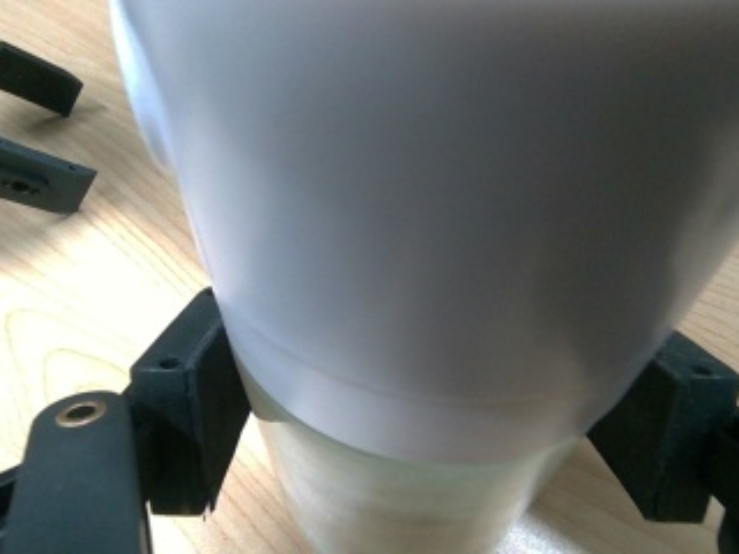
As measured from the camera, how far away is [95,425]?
0.197 feet

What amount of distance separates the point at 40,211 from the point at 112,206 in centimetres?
2.9

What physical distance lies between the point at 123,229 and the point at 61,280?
0.096 ft

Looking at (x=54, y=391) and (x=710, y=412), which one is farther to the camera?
(x=54, y=391)

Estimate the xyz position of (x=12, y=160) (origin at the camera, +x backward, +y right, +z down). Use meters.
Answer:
(-0.170, -0.122, -0.040)

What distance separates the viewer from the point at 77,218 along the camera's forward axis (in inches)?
7.69

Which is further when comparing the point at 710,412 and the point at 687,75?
the point at 710,412

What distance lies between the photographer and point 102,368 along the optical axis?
0.149m

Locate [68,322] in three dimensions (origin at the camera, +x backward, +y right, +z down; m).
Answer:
(-0.160, -0.097, 0.015)

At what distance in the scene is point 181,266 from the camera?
0.177m

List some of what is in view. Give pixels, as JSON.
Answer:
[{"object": "white-capped bottle", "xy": [476, 231]}]

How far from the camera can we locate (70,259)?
18.0cm

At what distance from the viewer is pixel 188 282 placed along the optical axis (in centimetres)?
17.2

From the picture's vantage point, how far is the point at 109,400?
65mm

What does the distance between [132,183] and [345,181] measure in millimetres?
199

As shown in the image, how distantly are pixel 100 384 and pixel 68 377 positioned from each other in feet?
0.036

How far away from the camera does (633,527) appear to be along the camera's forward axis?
0.382 ft
